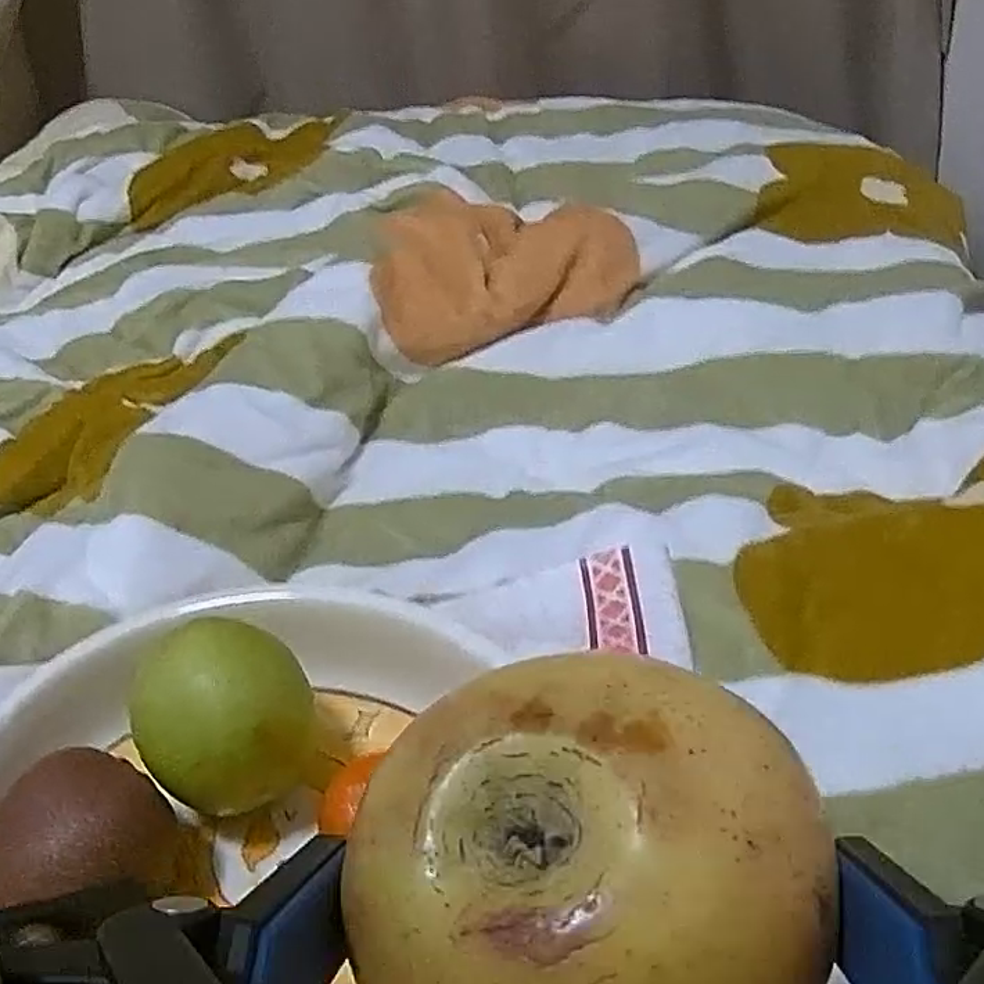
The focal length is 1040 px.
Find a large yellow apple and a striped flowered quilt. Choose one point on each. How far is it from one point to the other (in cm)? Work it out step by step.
Large yellow apple: at (586, 858), depth ≈ 10.7 cm
Striped flowered quilt: at (433, 352), depth ≈ 75.9 cm
Offset across the image ≈ 24.5 cm
Depth offset = 75.9 - 10.7 = 65.2 cm
Total distance = √(offset across the image² + depth offset²) = √(24.5² + 65.2²) = 69.7 cm
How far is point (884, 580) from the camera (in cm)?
47.4
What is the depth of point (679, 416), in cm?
70.1
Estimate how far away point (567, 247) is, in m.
0.807
